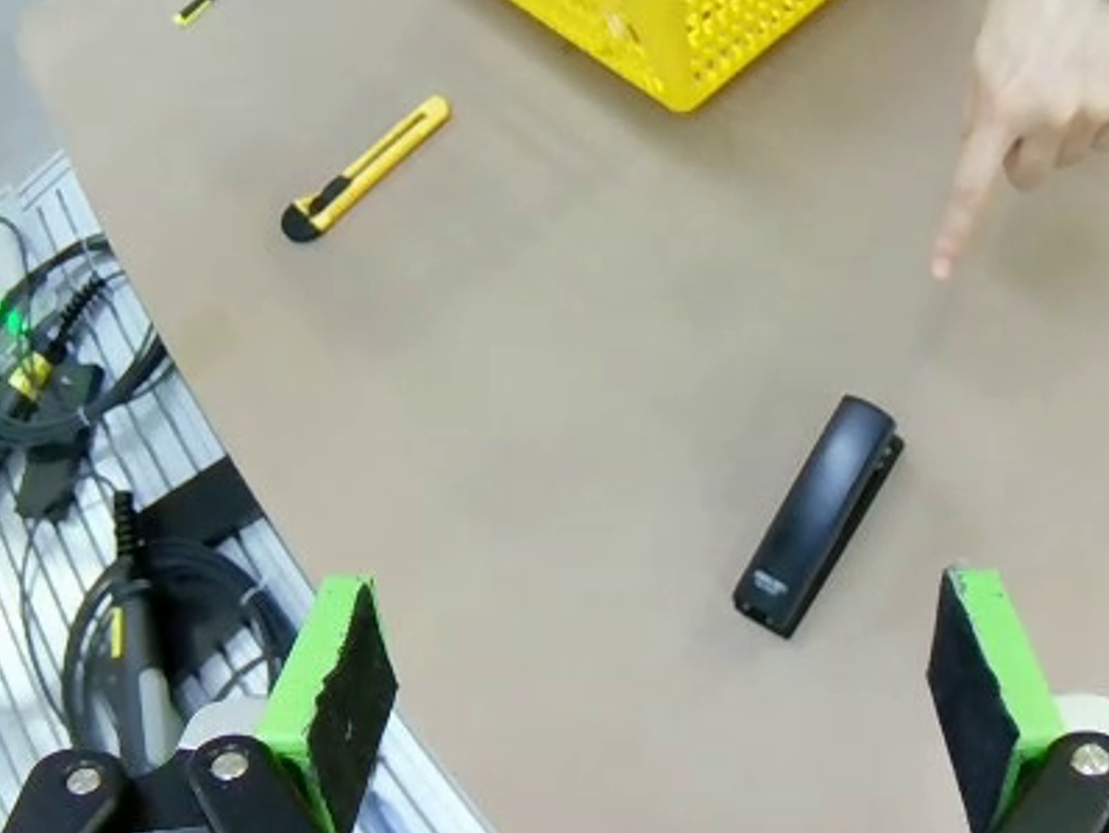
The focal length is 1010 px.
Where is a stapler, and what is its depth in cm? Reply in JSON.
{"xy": [820, 514], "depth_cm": 45.9}
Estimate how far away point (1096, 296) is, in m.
0.531
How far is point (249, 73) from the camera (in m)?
0.777
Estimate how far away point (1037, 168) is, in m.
0.475
